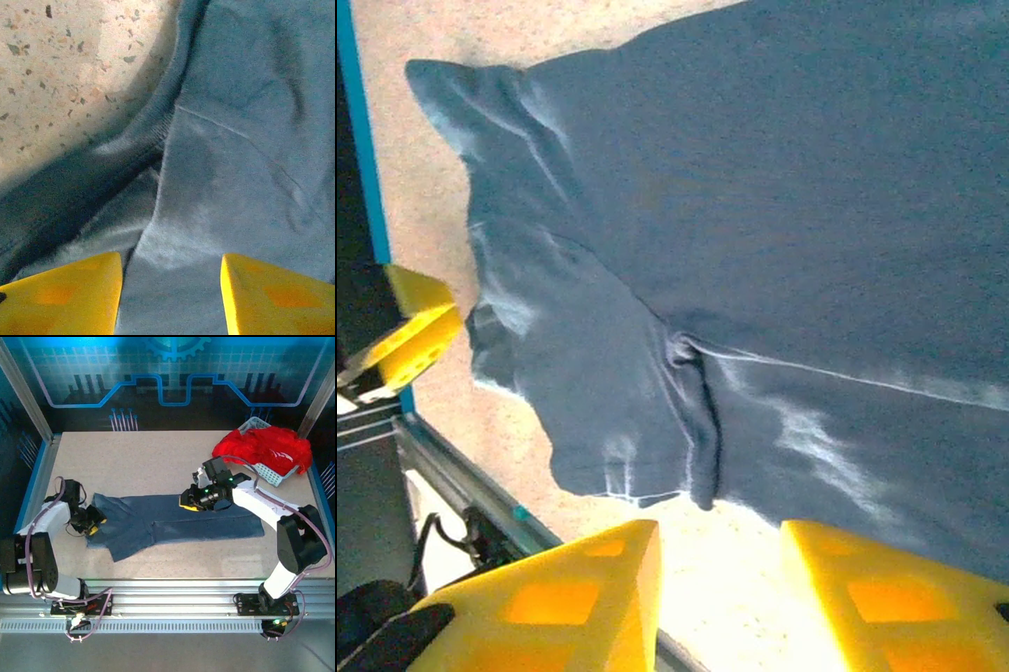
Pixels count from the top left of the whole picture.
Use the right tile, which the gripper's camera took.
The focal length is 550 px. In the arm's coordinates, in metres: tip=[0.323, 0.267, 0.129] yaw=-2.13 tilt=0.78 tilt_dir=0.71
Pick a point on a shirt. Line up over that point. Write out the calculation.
Shirt: pixel (891, 210)
Spot straight below the gripper: (969, 380)
Gap right in the picture: about -0.029 m
Gap up in the picture: about 0.052 m
Picture right, in the arm's axes = (cos(yaw), sin(yaw)) = (cos(-2.13), sin(-2.13)) = (-0.531, -0.848)
Picture up, in the arm's axes = (-sin(yaw), cos(yaw)) = (0.848, -0.531)
Move = gap right * picture right + gap up * picture up = -0.029 * (-0.531, -0.848) + 0.052 * (0.848, -0.531) = (0.059, -0.003) m
Goal = tip + move = (0.323, 0.267) + (0.059, -0.003) = (0.382, 0.264) m
Distance to move = sqrt(0.059^2 + (-0.003)^2) = 0.059 m
Lined up before the move (within 0.02 m)? 0.059 >= 0.02, so no
